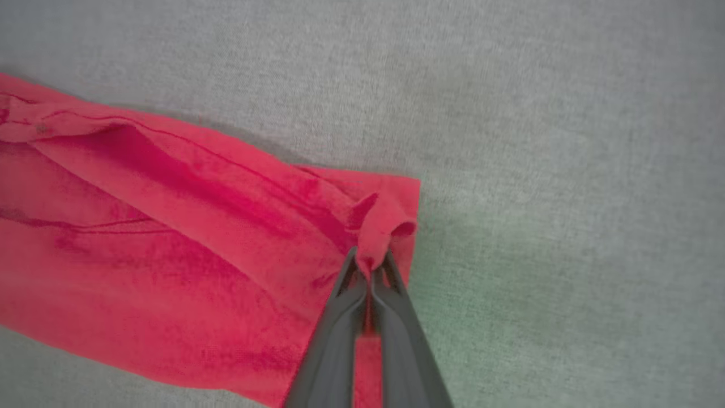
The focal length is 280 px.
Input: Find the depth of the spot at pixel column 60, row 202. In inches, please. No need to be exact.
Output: 6
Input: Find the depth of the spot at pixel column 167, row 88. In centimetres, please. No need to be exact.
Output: 16
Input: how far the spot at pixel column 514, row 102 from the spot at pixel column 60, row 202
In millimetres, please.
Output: 260
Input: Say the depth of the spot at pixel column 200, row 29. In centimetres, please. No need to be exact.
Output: 17
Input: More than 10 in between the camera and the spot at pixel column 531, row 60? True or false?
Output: false
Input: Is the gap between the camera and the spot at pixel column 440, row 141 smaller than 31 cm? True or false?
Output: true
